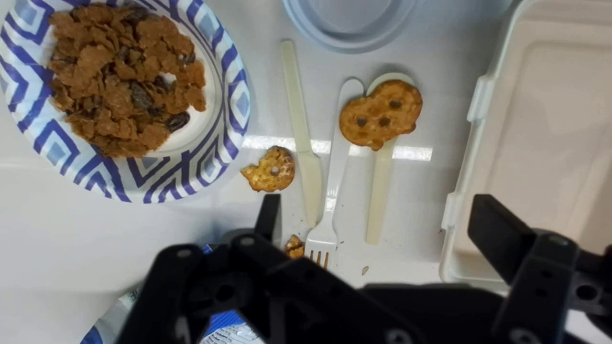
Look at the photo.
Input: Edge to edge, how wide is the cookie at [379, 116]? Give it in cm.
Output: About 3.6 cm across.
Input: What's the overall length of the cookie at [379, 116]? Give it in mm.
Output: It's about 61 mm long.
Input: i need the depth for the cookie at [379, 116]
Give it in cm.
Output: Roughly 25.6 cm.
